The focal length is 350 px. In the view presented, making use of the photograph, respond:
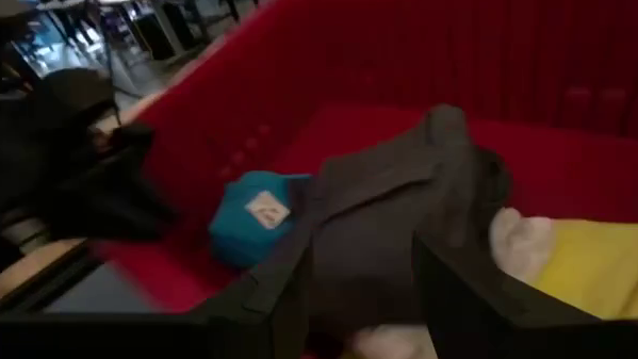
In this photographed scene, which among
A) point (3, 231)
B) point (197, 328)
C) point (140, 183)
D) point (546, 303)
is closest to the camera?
point (197, 328)

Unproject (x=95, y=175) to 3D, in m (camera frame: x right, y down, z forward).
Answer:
(-0.188, -0.003, 0.294)

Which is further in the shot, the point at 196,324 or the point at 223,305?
the point at 223,305

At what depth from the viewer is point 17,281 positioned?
1.927 ft

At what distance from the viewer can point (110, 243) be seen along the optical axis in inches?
11.68

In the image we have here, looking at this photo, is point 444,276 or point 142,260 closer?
point 444,276

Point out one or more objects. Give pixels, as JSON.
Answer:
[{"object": "grey cloth", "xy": [399, 214]}]

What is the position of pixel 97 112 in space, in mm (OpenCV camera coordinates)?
(-174, -53, 276)

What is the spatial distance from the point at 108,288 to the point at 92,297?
26 millimetres

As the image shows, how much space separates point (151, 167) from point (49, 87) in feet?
0.425

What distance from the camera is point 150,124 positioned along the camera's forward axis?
37.3cm

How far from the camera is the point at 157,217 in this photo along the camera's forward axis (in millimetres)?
337

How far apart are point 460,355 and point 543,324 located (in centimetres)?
2.6

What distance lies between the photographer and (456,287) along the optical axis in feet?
0.248

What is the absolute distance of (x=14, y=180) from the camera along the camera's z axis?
26.9cm

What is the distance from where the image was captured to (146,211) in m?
0.336

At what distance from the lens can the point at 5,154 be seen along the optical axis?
0.266 metres
